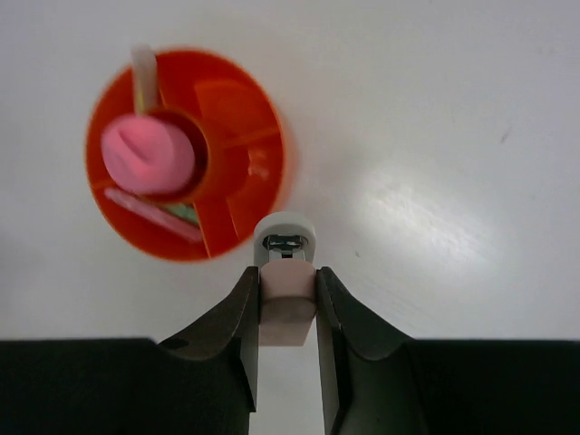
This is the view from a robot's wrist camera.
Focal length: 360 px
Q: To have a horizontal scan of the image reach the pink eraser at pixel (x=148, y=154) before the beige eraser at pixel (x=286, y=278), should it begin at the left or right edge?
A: left
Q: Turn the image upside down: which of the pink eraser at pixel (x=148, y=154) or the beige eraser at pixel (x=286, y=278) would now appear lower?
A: the pink eraser
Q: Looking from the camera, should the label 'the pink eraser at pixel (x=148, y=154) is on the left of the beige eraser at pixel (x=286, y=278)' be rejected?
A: no
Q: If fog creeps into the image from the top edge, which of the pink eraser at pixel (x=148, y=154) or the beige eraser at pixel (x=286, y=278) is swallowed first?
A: the pink eraser
